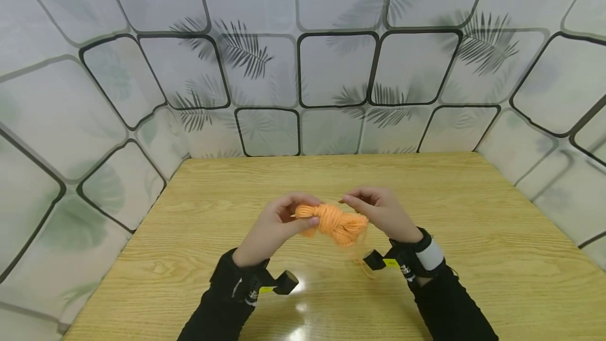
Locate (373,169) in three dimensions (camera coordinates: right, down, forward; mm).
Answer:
(222, -3, 711)

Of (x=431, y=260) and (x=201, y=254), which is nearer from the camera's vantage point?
(x=431, y=260)

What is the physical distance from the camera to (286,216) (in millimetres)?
334

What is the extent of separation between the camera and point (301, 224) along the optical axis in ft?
0.965

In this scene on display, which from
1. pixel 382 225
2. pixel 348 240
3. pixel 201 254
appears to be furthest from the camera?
pixel 201 254

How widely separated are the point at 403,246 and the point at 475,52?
56.4cm

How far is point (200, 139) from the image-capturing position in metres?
0.718

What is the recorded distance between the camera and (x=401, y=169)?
0.702 meters

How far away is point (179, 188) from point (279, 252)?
373 mm

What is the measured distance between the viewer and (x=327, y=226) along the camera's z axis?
0.291m

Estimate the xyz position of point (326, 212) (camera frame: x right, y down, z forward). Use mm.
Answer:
(31, 60, 291)

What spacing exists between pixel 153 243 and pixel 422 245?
55.1 cm

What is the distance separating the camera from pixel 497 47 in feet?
1.776

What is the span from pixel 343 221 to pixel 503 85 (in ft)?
2.176

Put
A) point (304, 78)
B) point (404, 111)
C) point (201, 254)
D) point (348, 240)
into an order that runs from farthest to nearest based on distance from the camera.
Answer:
point (404, 111), point (304, 78), point (201, 254), point (348, 240)

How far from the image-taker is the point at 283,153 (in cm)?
76.6

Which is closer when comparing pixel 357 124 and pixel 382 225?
pixel 382 225

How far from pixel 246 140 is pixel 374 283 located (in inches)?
21.76

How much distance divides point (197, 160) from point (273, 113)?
0.322m

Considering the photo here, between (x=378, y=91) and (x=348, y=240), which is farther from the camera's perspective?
(x=378, y=91)

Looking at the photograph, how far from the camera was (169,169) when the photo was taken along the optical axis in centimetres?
68.7

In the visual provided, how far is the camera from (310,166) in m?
0.729

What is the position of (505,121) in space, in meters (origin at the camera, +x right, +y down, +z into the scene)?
(0.576, -0.151, 0.642)
